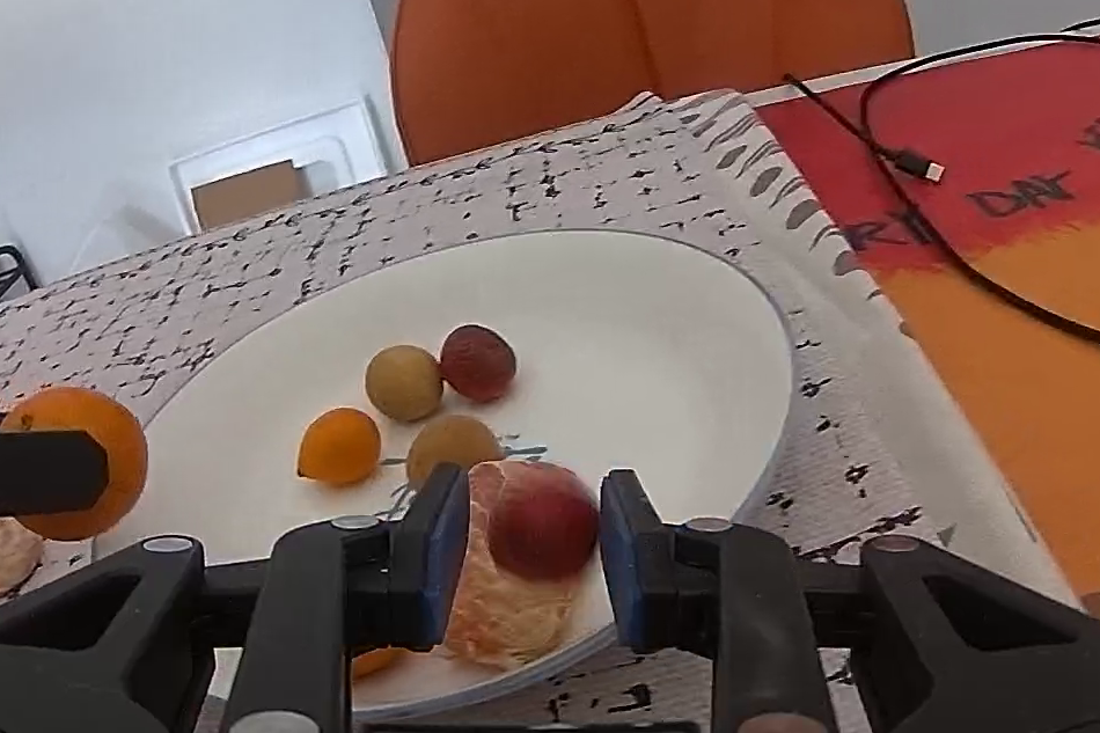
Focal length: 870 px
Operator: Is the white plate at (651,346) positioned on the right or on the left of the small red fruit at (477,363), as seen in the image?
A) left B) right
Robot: B
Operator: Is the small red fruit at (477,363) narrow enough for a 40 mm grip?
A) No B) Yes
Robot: B
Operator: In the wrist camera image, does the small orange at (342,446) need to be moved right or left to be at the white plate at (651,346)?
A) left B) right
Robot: B
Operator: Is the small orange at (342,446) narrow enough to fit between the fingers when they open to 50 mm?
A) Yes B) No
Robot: A
